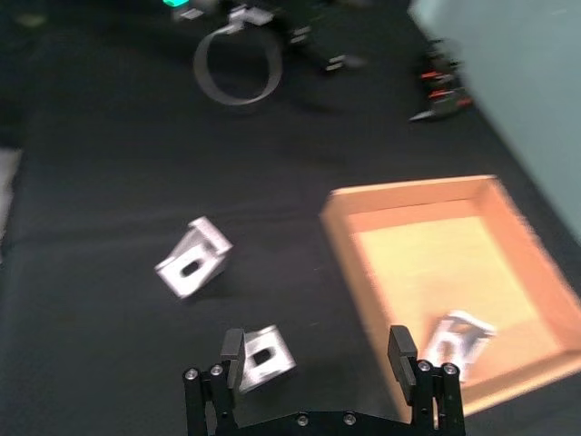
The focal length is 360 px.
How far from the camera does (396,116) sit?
484 millimetres

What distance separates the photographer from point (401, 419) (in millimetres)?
270

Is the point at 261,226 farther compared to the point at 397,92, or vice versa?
the point at 397,92

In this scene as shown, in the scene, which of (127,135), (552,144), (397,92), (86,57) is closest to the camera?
(127,135)

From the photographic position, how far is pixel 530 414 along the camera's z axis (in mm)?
302

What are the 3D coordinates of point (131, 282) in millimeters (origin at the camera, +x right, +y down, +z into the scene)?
(-124, 49, 277)

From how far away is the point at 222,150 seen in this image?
37.3 cm

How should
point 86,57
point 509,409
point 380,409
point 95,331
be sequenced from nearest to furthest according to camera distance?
point 95,331 < point 380,409 < point 509,409 < point 86,57

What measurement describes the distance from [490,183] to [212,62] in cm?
36.1

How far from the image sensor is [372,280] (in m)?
0.288

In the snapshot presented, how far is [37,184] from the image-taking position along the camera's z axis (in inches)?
11.86

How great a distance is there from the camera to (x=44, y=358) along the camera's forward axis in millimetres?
236

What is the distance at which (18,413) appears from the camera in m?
0.218

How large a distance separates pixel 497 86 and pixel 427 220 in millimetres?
630

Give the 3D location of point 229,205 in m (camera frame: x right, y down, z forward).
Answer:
(-0.057, -0.012, 0.339)

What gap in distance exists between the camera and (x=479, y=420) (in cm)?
28.8

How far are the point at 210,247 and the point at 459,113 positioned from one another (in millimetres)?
440

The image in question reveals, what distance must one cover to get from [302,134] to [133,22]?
0.262m

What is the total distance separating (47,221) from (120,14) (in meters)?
0.307

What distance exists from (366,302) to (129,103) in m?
0.312

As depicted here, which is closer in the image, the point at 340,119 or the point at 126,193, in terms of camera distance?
the point at 126,193

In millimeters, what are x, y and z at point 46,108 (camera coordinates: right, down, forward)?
(-237, -107, 345)

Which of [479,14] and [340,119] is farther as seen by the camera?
[479,14]
